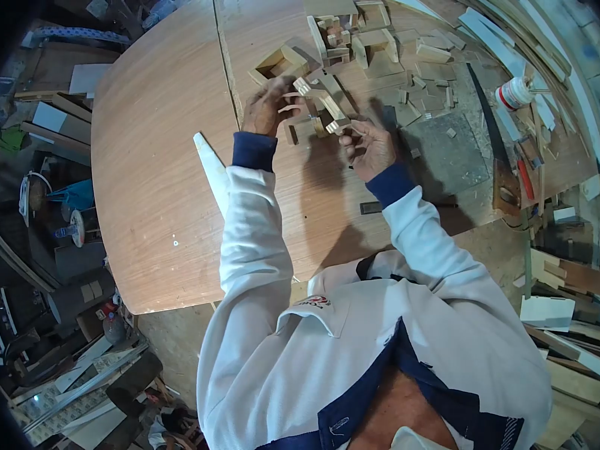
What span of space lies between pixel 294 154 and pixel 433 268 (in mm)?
402

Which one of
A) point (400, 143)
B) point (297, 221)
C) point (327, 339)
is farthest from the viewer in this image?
point (297, 221)

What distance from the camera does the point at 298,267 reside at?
568 mm

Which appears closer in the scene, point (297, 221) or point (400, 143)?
point (400, 143)

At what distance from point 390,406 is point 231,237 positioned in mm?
296

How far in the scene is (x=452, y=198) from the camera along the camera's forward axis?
46.1 centimetres

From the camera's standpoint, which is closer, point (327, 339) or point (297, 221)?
point (327, 339)

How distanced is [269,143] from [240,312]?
0.25 m

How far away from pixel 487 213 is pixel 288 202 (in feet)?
1.73

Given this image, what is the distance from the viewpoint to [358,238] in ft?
1.77

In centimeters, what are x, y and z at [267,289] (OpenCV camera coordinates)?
(-4.8, 9.4, 32.5)

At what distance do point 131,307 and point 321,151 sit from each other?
94.9 centimetres

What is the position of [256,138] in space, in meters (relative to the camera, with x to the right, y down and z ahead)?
(-0.066, -0.128, 0.323)

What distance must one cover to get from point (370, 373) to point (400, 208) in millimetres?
249

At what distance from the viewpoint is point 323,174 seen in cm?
53.3

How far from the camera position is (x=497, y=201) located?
1.416 feet

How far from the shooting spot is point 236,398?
0.551 ft

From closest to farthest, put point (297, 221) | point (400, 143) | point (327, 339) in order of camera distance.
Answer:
point (327, 339) < point (400, 143) < point (297, 221)

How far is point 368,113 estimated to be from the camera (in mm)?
490

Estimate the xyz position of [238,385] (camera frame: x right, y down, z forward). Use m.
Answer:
(-0.064, 0.156, 0.181)

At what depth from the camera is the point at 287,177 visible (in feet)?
1.81

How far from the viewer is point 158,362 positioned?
5.759 feet
